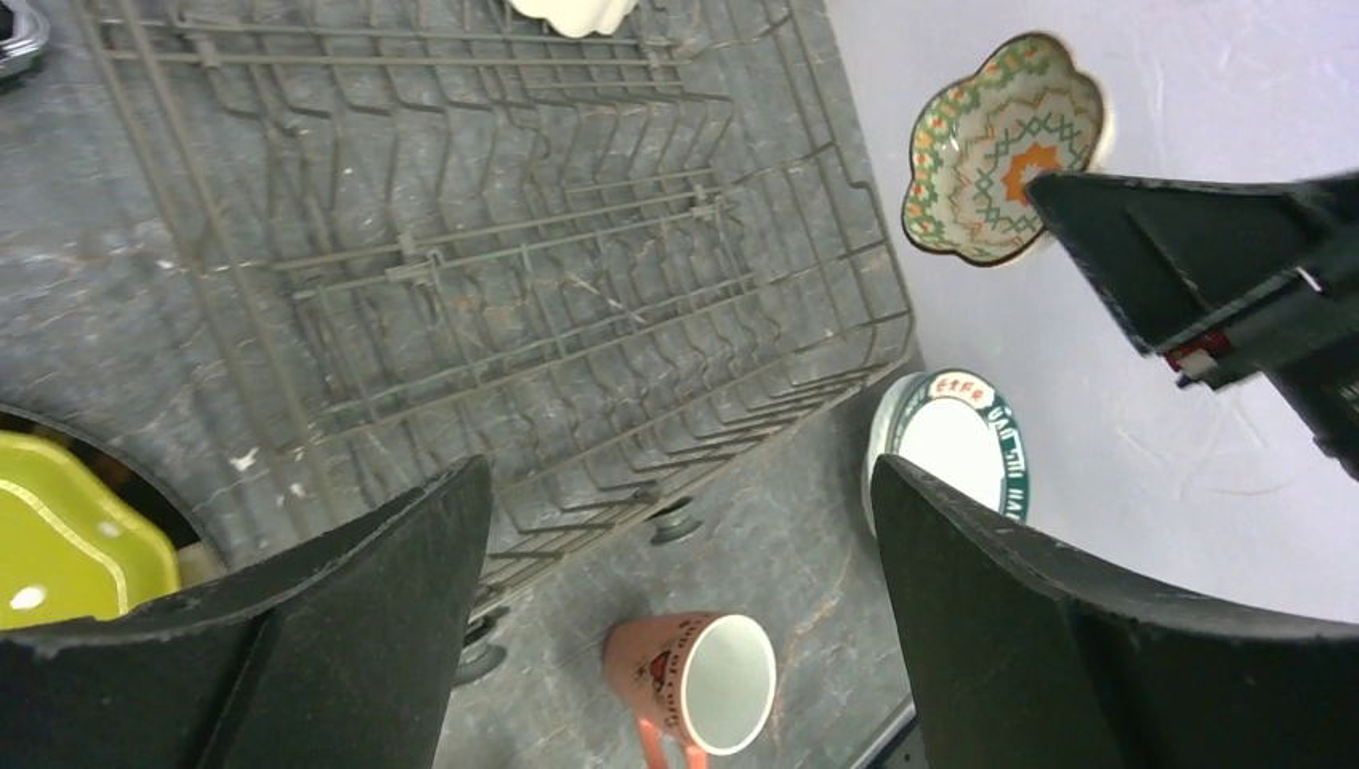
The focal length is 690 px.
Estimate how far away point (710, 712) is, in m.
0.376
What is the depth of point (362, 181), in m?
0.362
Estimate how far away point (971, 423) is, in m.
0.665
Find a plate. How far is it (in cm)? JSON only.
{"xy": [1012, 124], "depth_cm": 27.9}
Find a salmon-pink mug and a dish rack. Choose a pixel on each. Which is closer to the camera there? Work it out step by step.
Salmon-pink mug: at (686, 660), depth: about 34.5 cm
Dish rack: at (531, 233), depth: about 42.5 cm
Depths: 34.5 < 42.5
Closer to the camera: salmon-pink mug
